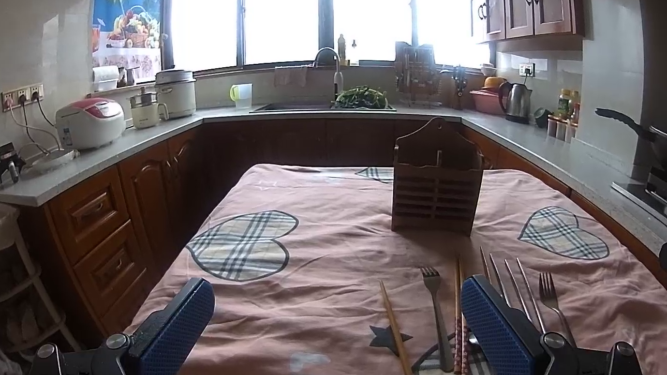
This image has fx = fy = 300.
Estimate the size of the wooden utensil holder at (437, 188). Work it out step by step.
True size: about 19.3 cm
Edge pixels: (434, 230), (440, 117)
Size in pixels = sqrt((440 - 434)^2 + (230 - 117)^2) = 113 px
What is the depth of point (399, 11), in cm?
192.1
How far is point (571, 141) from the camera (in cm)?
91.1
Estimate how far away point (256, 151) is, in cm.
159.7
